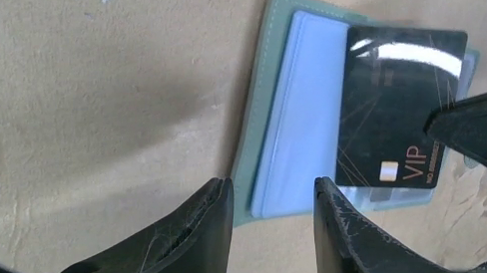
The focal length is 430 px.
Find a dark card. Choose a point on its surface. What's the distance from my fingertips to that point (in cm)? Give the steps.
Where the fingertips would meet: at (272, 187), depth: about 14.8 cm
Dark card: at (404, 61), depth: about 21.2 cm
Forward = object depth - fingertip depth = 21.2 - 14.8 = 6.4 cm
Right of the fingertips: about 6.2 cm
Down from the fingertips: about -5.1 cm
Total distance = sqrt(forward^2 + right^2 + down^2) = sqrt(6.4^2 + 6.2^2 + (-5.1)^2) = 10.3 cm
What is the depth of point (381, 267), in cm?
7.2
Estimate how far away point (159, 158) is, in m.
0.169
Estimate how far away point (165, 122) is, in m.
0.166
